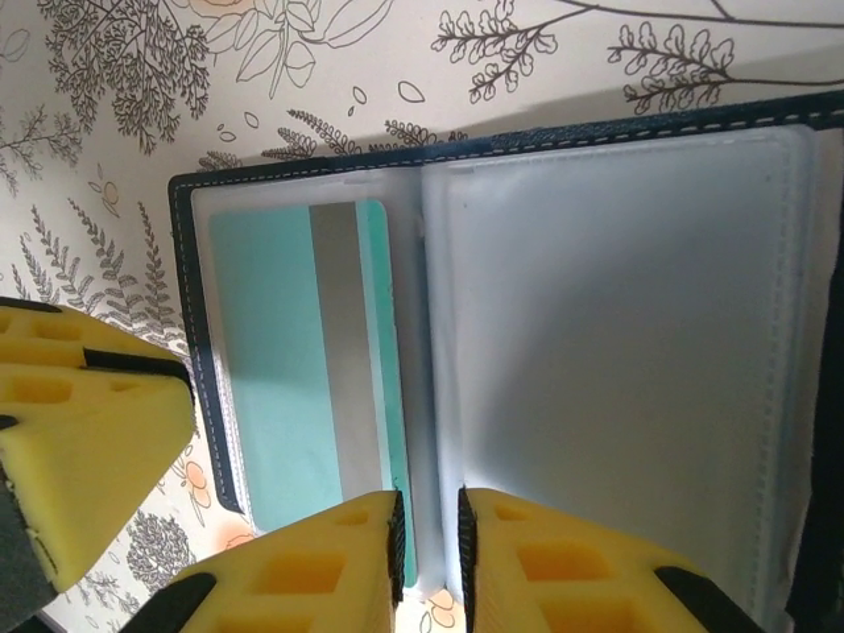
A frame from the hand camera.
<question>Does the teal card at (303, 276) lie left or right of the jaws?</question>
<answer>left</answer>
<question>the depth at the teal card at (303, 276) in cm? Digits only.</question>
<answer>11.3</answer>
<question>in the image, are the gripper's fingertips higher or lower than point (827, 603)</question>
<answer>higher</answer>
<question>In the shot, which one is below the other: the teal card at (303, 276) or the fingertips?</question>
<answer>the fingertips</answer>
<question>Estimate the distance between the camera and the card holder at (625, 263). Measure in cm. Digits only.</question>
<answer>8.0</answer>
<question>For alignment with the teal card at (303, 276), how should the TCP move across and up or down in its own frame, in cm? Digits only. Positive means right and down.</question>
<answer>-2.8, -3.2</answer>
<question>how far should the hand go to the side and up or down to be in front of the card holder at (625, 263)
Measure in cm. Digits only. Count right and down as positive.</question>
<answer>+3.0, -4.5</answer>
